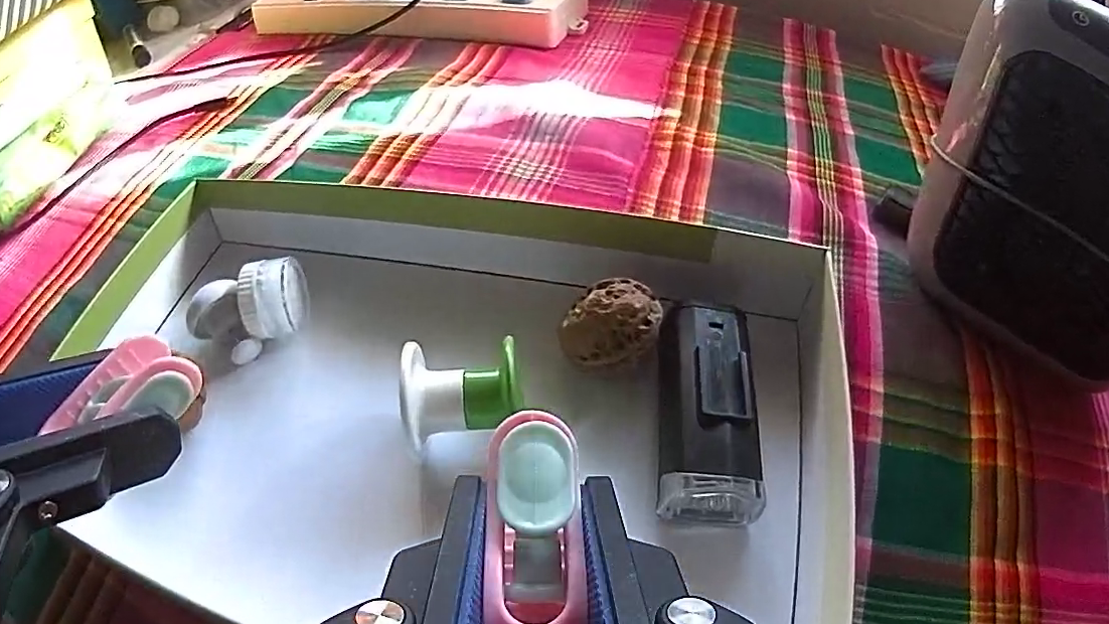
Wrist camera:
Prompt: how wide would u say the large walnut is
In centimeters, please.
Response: 3.1

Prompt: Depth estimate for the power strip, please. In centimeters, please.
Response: 33.5

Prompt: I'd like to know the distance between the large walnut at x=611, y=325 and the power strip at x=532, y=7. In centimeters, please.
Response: 25.5

